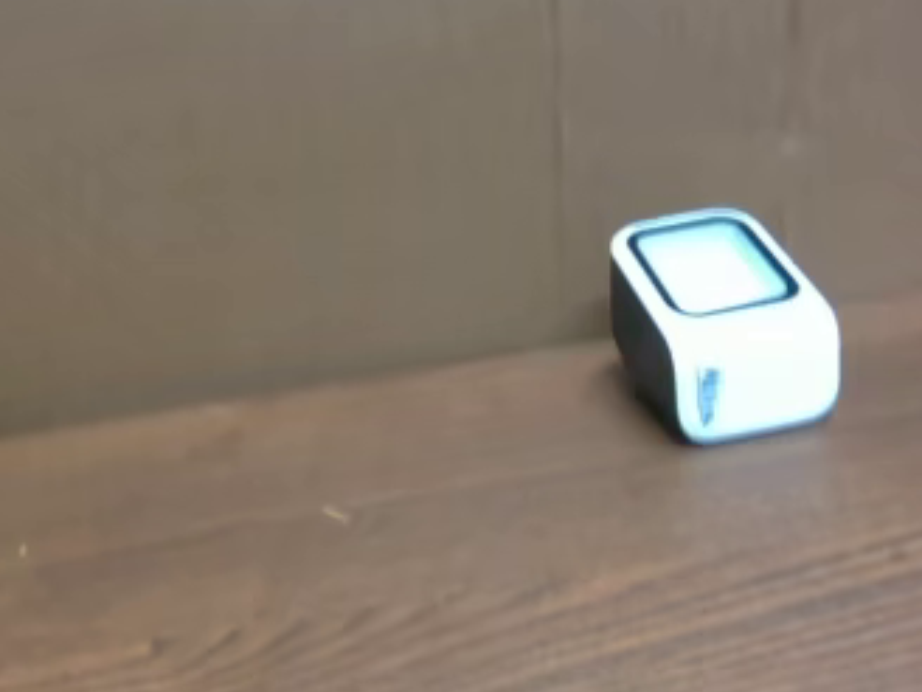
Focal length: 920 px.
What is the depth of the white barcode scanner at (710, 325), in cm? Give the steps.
True span ≈ 10.9 cm
Opposite edges: (619, 344), (826, 303)
Span in pixels = sqrt((826 - 619)^2 + (344 - 303)^2) = 211 px
Distance = focal length * true span / span in pixels = 920 * 10.9 / 211 = 47.5 cm
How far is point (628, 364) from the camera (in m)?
0.549
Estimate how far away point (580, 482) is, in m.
0.472
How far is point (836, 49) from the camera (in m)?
0.551
